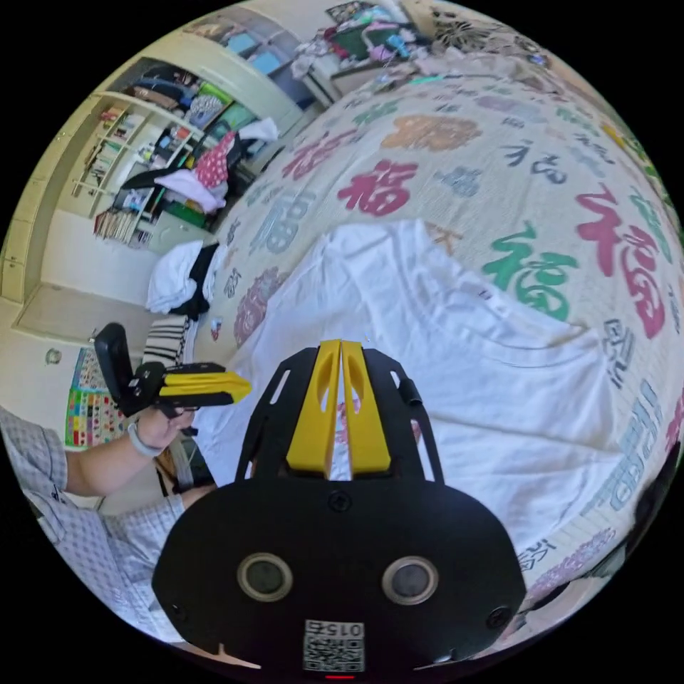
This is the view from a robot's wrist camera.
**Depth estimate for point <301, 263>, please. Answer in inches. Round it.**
~10 inches

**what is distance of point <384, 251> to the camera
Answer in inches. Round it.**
~8 inches

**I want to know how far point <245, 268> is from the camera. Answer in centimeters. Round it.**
~34 centimeters

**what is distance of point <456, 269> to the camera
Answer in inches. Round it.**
~6 inches

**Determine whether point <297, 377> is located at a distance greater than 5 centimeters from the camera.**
yes

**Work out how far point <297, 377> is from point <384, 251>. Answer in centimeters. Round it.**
~18 centimeters

